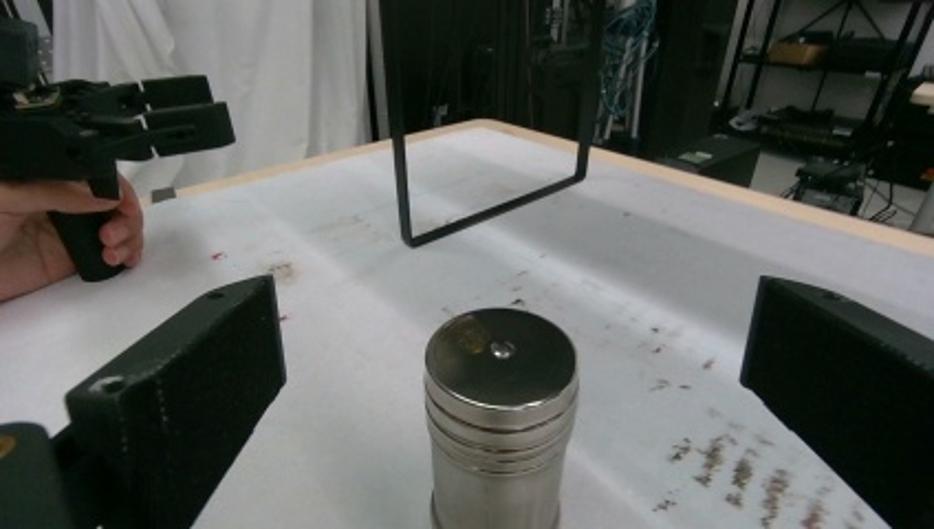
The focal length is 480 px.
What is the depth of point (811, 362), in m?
0.080
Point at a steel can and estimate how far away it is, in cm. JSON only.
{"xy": [501, 419], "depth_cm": 11.4}
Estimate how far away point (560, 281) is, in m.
0.302
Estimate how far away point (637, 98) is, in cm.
225.7
